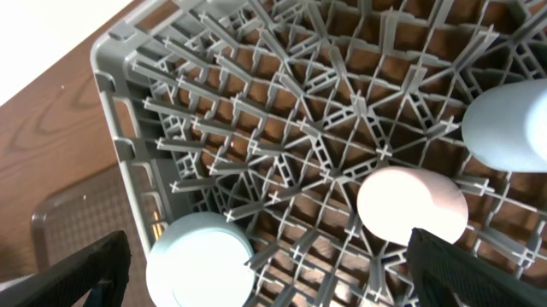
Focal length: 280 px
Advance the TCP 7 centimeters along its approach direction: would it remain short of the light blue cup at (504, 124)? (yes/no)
Yes
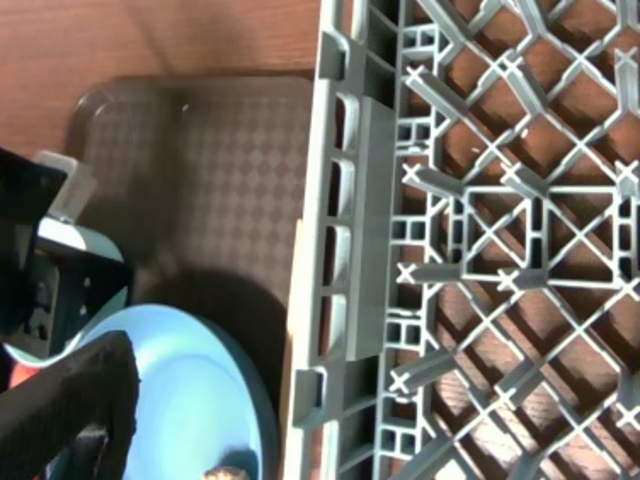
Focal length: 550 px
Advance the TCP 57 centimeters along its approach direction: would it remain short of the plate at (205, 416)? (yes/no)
No
